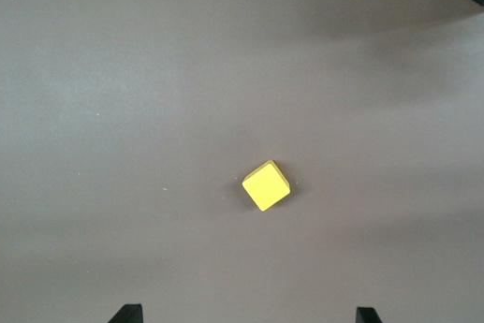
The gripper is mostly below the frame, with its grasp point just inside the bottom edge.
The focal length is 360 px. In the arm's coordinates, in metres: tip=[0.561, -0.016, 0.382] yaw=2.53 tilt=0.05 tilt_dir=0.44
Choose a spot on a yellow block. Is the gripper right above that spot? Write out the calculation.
Yellow block: pixel (267, 186)
Going straight down, the gripper lands at: (272, 189)
Gap right in the picture ≈ -0.006 m
Gap up in the picture ≈ 0.004 m
Picture right, in the arm's axes = (cos(yaw), sin(yaw)) = (cos(2.53), sin(2.53)) = (-0.819, 0.574)
Picture up, in the arm's axes = (-sin(yaw), cos(yaw)) = (-0.574, -0.819)
Move = gap right * picture right + gap up * picture up = -0.006 * (-0.819, 0.574) + 0.004 * (-0.574, -0.819) = (0.003, -0.007) m
Target = tip + move = (0.561, -0.016) + (0.003, -0.007) = (0.564, -0.023) m
Length of the move = sqrt(0.003^2 + (-0.007)^2) = 0.008 m
Lined up (within 0.02 m)? 0.008 < 0.02, so yes
